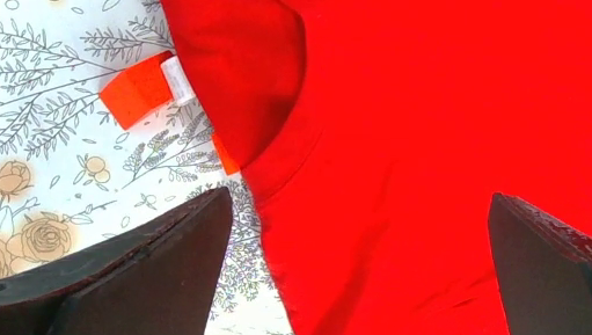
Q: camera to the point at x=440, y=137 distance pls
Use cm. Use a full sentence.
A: The camera is separated from the point at x=440, y=137 by 30.4 centimeters.
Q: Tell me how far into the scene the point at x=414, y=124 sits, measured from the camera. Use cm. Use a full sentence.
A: The distance from the camera to the point at x=414, y=124 is 30.0 centimeters.
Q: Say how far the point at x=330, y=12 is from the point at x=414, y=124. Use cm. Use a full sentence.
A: The vector from the point at x=330, y=12 to the point at x=414, y=124 has a length of 8.4 centimeters.
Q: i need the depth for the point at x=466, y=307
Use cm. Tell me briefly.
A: The point at x=466, y=307 sits 32.6 centimeters from the camera.
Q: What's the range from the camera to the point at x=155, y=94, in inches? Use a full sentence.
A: The z-distance from the camera to the point at x=155, y=94 is 11.2 inches.
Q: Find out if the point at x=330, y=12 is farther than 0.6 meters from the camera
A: No.
